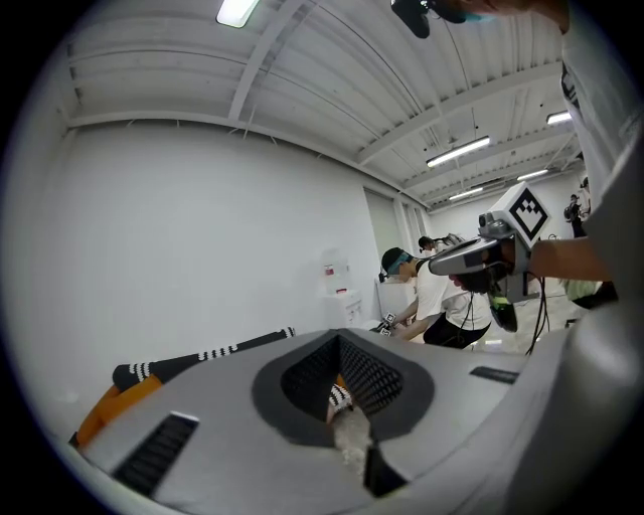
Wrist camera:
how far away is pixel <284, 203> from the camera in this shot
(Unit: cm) Somewhere near 154.7 cm.
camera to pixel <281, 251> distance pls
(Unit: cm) Approximately 142.7 cm.
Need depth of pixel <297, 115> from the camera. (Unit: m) About 1.408 m.
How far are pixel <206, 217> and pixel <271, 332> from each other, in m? They're about 1.132 m apart.
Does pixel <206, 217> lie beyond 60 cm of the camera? yep
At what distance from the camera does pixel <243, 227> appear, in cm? 123.7 cm.
